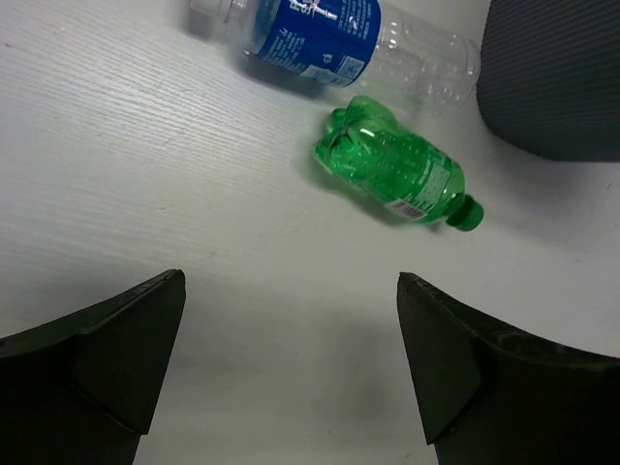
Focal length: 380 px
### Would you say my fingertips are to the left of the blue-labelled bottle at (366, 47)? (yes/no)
yes

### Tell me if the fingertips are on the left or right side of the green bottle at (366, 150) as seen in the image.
left

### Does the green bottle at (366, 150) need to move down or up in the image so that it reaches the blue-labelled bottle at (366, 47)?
up

